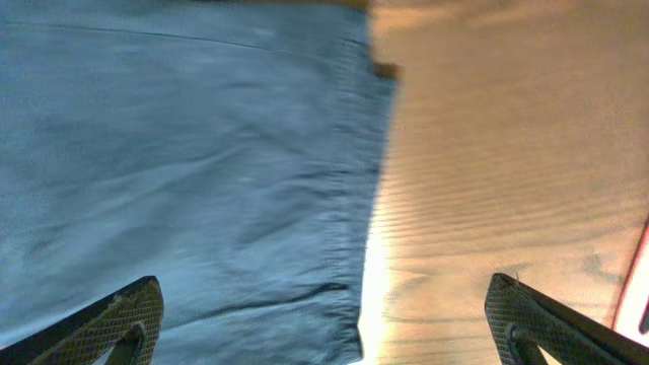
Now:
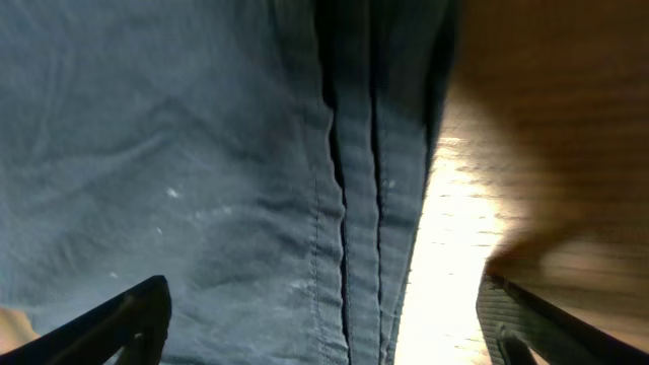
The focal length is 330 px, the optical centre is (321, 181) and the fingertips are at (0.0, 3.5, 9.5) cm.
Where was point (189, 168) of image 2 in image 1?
[257, 162]
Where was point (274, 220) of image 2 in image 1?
[309, 184]
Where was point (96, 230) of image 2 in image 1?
[171, 216]
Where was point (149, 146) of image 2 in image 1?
[229, 152]
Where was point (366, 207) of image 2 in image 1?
[365, 166]
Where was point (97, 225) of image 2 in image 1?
[171, 213]
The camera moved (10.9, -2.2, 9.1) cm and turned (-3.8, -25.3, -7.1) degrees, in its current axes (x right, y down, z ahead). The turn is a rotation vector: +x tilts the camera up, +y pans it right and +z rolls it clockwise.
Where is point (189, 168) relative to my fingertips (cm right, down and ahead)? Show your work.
In image 1: (257, 162)
Lens distortion: small
Without the rotation = (257, 162) rotated by (3.8, 25.3, 7.1) degrees = (409, 141)
Disparity in x = 409 - 189 = 220 px
Pixels from centre = 409 - 321 = 88 px
Depth = (focal length · move right - pixels from centre · move ahead) / disparity = (330 · 10.9 - 88 · 9.1) / 220 = (3597 - 800.8) / 220 = 2796.2 / 220 = 12.7 cm
Right of the camera = (x - centre x) · depth / focal length = (189 - 321) · 12.7 / 330 = -5.1 cm
Down from the camera = (y - centre y) · depth / focal length = (168 - 181) · 12.7 / 330 = -0.5 cm
From the fingertips = (right, down, depth) - fingertips = (-5.1, -0.5, 12.7) - (0.0, 3.5, 9.5) = (-5.1, -4.0, 3.2) cm
Would the fingertips close on that exact spot? no
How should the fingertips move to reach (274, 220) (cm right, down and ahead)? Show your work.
In image 1: (309, 184)
Lens distortion: small
Without the rotation = (309, 184) rotated by (3.8, 25.3, 7.1) degrees = (463, 169)
Disparity in x = 463 - 274 = 189 px
Pixels from centre = 463 - 321 = 142 px
Depth = (focal length · move right - pixels from centre · move ahead) / disparity = (330 · 10.9 - 142 · 9.1) / 189 = (3597 - 1292.2) / 189 = 2304.8 / 189 = 12.2 cm
Right of the camera = (x - centre x) · depth / focal length = (274 - 321) · 12.2 / 330 = -1.7 cm
Down from the camera = (y - centre y) · depth / focal length = (220 - 181) · 12.2 / 330 = 1.4 cm
From the fingertips = (right, down, depth) - fingertips = (-1.7, 1.4, 12.2) - (0.0, 3.5, 9.5) = (-1.7, -2.1, 2.7) cm
Would the fingertips close on that exact spot? no
